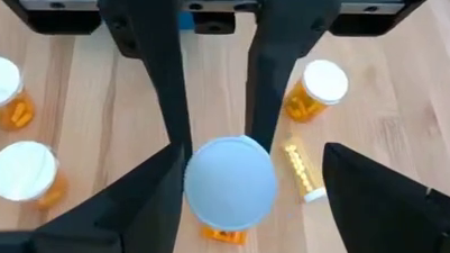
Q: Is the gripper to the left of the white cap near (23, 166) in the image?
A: no
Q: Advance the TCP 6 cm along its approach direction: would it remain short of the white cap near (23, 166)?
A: yes
